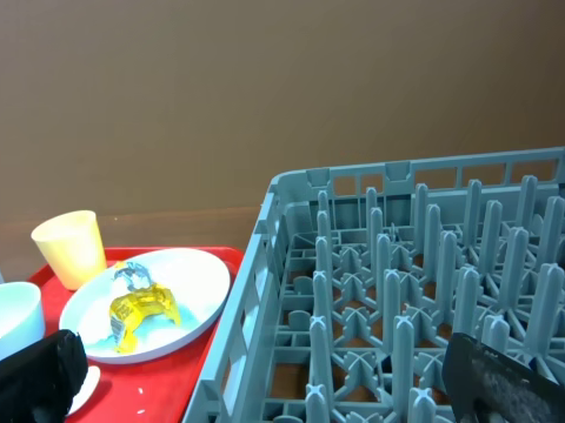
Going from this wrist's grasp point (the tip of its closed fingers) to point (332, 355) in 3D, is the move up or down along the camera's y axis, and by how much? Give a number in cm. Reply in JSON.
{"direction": "down", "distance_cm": 8.3}

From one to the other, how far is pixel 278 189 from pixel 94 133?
382mm

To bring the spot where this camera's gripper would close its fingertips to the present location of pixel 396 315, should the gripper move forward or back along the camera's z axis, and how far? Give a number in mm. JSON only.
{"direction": "forward", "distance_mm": 207}

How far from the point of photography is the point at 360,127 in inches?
22.96

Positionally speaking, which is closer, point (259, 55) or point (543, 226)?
point (543, 226)

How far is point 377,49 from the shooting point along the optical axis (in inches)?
21.09

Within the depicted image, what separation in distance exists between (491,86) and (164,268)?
0.508m

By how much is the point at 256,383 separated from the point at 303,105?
421mm

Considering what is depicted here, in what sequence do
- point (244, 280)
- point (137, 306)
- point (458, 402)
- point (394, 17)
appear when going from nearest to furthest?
point (458, 402) < point (244, 280) < point (137, 306) < point (394, 17)

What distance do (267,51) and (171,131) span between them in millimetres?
202

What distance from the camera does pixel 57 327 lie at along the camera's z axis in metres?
0.409

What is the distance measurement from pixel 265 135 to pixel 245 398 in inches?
17.02

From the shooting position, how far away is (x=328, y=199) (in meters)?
0.468

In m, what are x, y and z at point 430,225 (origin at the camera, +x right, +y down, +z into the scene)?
(0.144, 0.013, 0.380)

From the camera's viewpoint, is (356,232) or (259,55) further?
(259,55)

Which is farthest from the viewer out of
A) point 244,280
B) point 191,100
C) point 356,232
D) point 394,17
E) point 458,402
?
point 191,100

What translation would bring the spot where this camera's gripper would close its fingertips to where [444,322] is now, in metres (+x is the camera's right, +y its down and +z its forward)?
(0.149, 0.065, 0.253)

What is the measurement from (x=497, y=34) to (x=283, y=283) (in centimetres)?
43.3

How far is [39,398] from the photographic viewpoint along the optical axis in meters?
0.075

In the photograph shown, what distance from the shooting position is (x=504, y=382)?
0.244ft

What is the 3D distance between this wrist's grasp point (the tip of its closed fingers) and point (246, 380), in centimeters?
17.6

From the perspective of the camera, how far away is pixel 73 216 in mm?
478

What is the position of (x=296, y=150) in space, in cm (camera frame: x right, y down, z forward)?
(2.1, -9.6, 60.9)

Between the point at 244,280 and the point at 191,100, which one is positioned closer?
the point at 244,280

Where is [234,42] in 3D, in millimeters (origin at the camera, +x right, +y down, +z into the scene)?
(-70, -246, 551)

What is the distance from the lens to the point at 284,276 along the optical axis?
1.345ft

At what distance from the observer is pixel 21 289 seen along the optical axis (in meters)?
0.409
